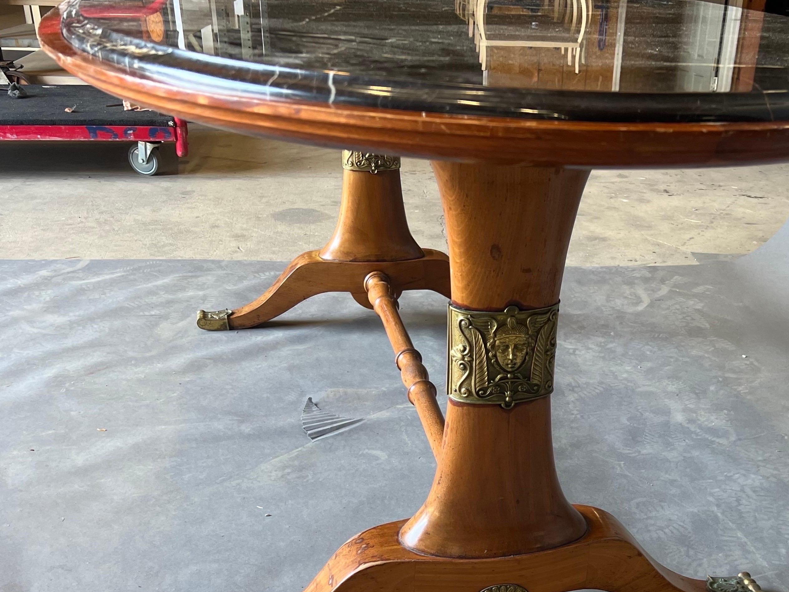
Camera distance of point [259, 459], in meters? about 2.07 m
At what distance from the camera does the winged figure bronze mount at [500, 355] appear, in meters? about 1.56 m
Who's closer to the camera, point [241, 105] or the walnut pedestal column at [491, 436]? point [241, 105]
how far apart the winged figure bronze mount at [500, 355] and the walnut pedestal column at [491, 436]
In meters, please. about 0.11 m
